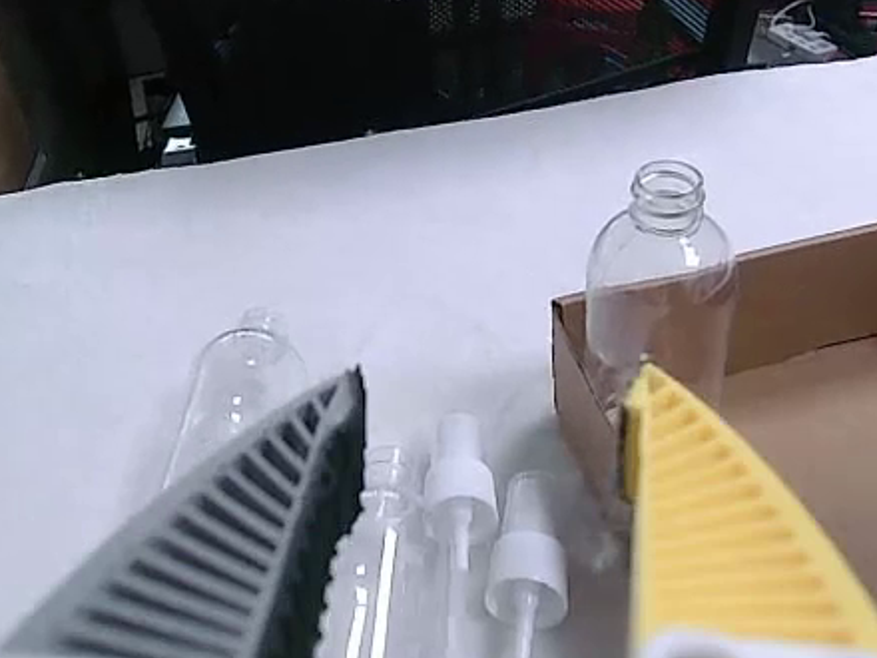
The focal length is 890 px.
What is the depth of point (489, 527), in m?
0.275
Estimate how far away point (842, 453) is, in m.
0.292
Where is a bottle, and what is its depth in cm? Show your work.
Pixel: (660, 266)
Edges: (586, 286), (736, 286)
Span in pixels = 736 − 586 = 150 px
True span ≈ 4.1 cm
Distance = focal length × true span / span in pixels = 890 × 4.1 / 150 = 24.3 cm
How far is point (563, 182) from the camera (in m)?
0.444
